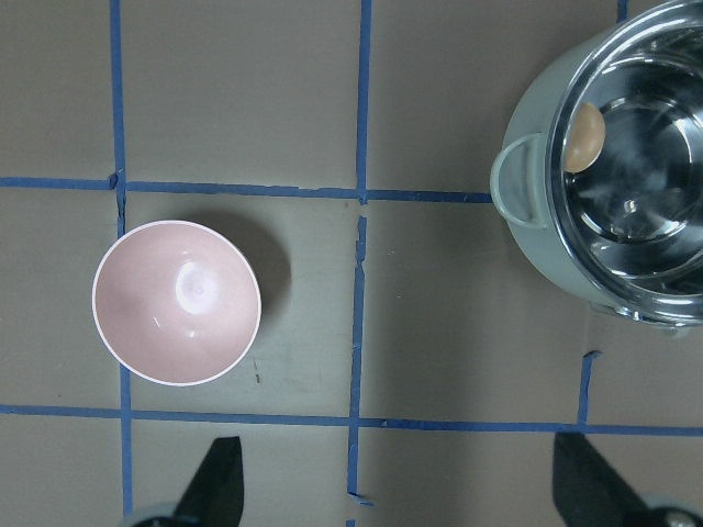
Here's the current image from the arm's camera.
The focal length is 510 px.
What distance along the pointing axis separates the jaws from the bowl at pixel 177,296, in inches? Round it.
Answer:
about 14 in
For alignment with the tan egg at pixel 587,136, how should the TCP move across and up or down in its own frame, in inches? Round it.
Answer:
7 in right, then 5 in up
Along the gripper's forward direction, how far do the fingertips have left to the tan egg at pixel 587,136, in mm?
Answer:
about 277 mm
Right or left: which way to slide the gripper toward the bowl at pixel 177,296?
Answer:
left
